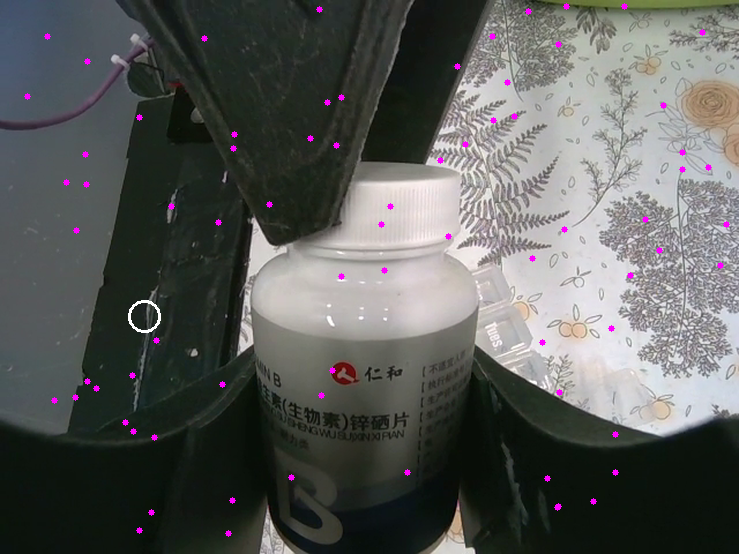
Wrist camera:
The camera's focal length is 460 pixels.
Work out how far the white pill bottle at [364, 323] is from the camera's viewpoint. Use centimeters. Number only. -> 8.1
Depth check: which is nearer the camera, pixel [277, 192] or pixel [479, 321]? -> pixel [277, 192]
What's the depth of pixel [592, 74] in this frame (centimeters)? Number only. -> 33.4
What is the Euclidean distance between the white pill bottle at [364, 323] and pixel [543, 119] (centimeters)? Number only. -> 30.9
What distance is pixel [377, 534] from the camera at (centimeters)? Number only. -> 9.5
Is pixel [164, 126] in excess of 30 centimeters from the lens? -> yes
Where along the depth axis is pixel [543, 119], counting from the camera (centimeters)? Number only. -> 33.1
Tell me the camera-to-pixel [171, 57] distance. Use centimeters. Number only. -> 6.7
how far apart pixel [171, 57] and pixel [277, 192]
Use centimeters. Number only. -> 2.5
